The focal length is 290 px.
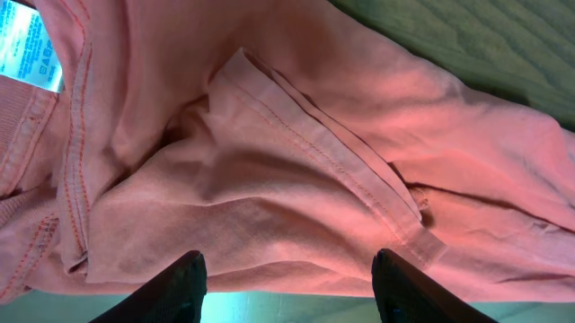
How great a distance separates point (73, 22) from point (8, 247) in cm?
12.0

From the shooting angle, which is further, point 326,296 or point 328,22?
point 326,296

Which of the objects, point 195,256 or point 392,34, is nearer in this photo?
point 195,256

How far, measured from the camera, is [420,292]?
0.065 metres

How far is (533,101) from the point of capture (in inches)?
9.16

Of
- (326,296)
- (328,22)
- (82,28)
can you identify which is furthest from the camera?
(326,296)

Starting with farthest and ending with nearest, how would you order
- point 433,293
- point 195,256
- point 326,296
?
point 326,296, point 195,256, point 433,293

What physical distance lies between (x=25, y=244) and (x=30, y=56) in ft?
0.318

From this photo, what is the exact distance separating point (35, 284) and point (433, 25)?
285 mm

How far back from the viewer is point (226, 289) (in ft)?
0.616

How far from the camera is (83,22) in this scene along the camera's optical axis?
13.6cm

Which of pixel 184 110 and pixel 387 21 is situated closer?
pixel 184 110

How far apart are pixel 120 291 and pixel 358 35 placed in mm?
206

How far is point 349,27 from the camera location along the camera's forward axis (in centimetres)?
16.6

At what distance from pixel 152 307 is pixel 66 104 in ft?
0.429

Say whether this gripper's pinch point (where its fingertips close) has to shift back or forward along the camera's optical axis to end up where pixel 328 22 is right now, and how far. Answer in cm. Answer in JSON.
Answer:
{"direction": "forward", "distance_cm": 6.9}

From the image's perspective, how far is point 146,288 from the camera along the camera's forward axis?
66 millimetres

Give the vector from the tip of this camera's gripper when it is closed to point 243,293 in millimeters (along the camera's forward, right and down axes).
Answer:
(104, -31, 57)

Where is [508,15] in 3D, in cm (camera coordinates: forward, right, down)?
(20.5, 15.6, -10.4)

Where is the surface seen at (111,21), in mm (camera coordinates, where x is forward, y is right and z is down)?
(136, -84, -66)

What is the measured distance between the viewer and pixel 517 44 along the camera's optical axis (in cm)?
21.3

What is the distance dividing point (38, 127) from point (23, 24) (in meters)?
0.047

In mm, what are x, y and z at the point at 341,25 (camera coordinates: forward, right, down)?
(165, 30, -78)

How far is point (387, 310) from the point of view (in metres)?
0.085

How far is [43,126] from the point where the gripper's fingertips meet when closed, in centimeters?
13.9

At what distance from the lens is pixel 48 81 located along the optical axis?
0.139 metres

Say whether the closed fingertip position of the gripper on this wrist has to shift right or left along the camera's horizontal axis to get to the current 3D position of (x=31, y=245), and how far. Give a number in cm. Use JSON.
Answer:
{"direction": "left", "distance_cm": 13.7}
